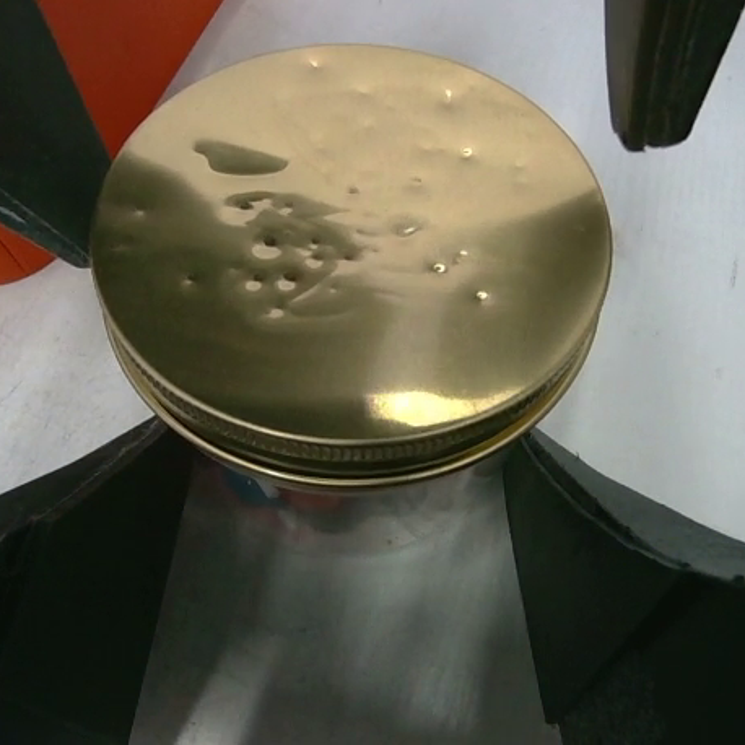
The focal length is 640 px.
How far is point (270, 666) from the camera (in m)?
0.131
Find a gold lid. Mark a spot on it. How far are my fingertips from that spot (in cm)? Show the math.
Where the fingertips would meet: at (344, 435), depth ≈ 14.9 cm
Gold lid: at (353, 241), depth ≈ 9.6 cm
Forward = object depth − fingertip depth = 9.6 − 14.9 = -5.3 cm
Right of the fingertips ≈ 0.3 cm
Down from the fingertips ≈ -3.5 cm
Straight-line distance = √(forward² + right² + down²) = √((-5.3)² + 0.3² + (-3.5)²) = 6.4 cm
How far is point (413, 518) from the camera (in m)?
0.145
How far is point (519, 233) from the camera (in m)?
0.097
